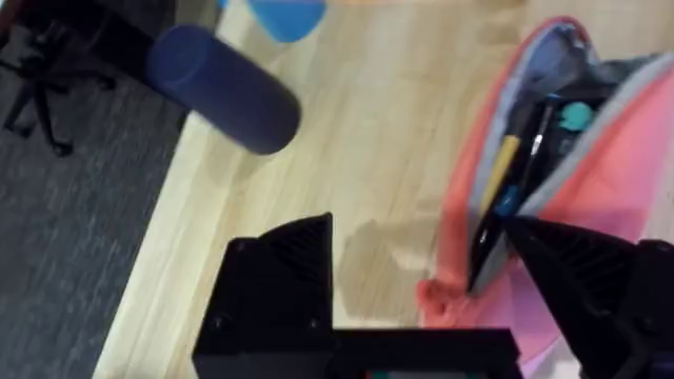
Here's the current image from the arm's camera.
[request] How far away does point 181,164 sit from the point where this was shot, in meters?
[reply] 0.414 m
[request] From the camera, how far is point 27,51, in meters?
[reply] 2.140 m
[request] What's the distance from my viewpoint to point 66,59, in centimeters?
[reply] 205.9 cm
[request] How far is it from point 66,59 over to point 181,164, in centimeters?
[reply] 219.0 cm
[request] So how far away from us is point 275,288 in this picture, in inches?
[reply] 5.8 in
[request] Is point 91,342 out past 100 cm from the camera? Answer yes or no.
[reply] yes
